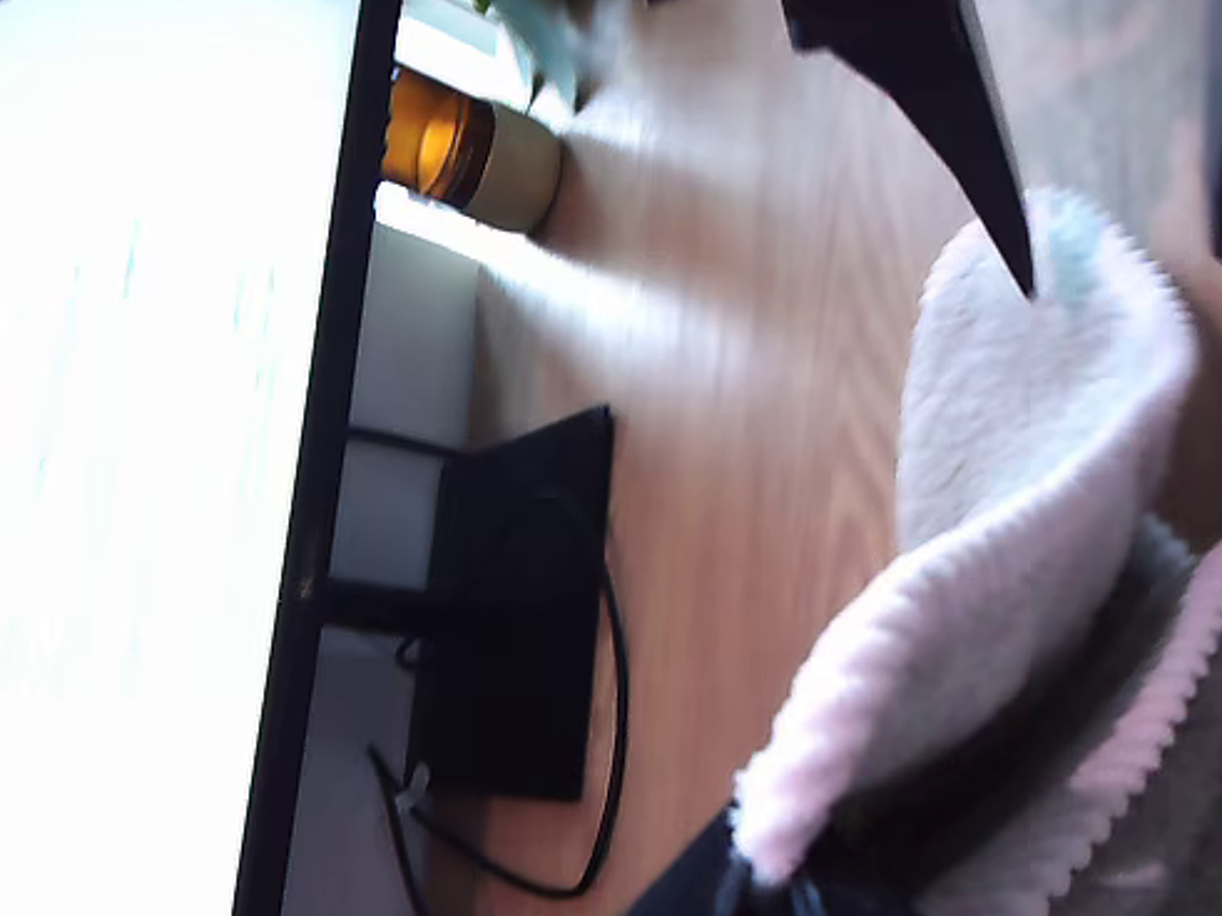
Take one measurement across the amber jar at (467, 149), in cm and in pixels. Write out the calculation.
Actual span: about 5.3 cm
Opposite edges: (447, 201), (486, 102)
Span in the image = sqrt((486 - 447)^2 + (201 - 102)^2) = 106 px
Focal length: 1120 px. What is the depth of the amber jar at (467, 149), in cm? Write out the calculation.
Distance from the camera = focal length * actual span / span in the image = 1120 * 5.3 / 106 = 56.0 cm
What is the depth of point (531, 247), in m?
0.613
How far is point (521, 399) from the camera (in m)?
0.591
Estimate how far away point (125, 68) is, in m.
0.440
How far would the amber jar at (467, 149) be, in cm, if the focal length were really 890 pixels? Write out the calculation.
Distance from the camera = focal length * actual span / span in the image = 890 * 5.3 / 106 = 44.5 cm
